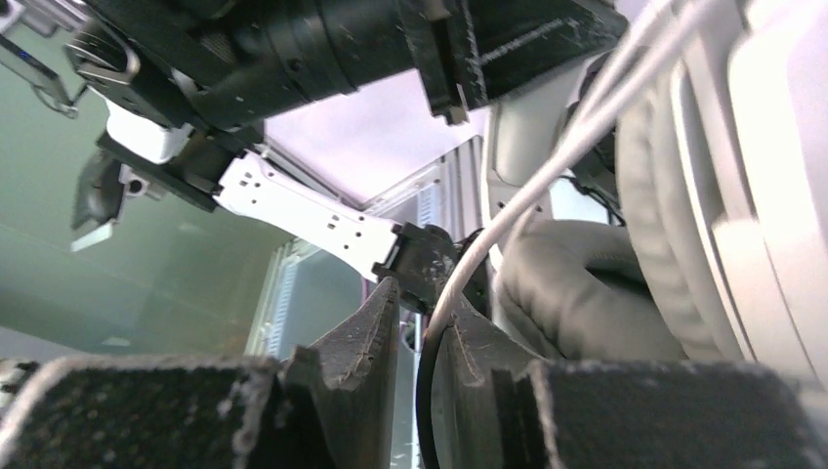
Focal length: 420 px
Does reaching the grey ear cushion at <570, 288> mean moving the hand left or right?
right
